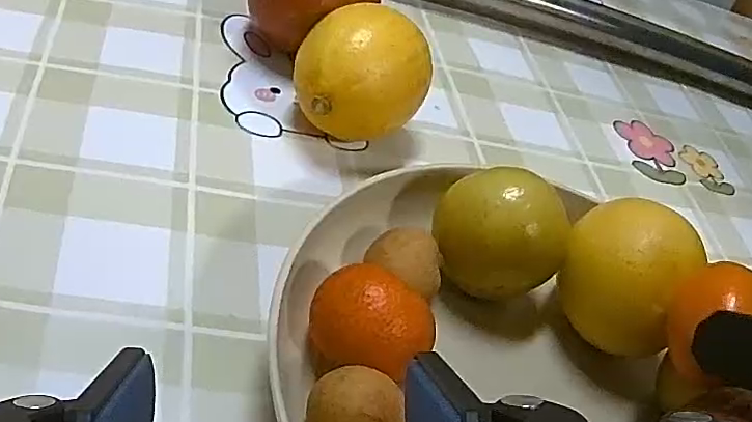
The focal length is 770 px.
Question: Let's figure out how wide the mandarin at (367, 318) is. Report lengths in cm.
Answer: The mandarin at (367, 318): about 3.5 cm.

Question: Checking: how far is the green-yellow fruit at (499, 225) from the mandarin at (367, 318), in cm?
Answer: Straight line: 6.1 cm.

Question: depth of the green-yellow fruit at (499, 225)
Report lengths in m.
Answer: 0.233 m from the camera.

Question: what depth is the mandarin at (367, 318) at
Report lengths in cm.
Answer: I'd say 20.0 cm.

